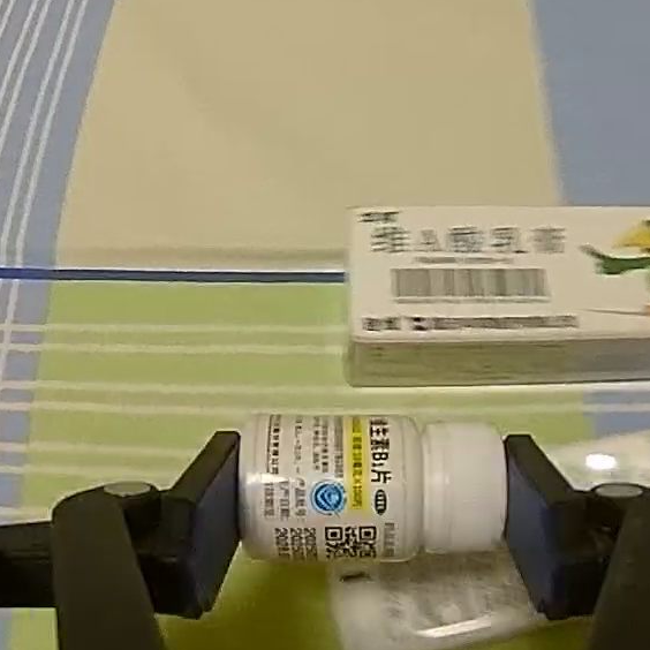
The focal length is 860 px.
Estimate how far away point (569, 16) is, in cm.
28.9
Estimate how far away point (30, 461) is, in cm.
20.3
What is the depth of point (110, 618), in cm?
7.2
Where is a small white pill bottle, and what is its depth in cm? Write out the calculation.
Location: (325, 483)
Endpoints: (372, 559), (374, 414)
Apparent span = √((374 − 372)² + (559 − 414)²) = 145 px
Actual span ≈ 2.5 cm
Distance = focal length × actual span / apparent span = 860 × 2.5 / 145 = 14.8 cm
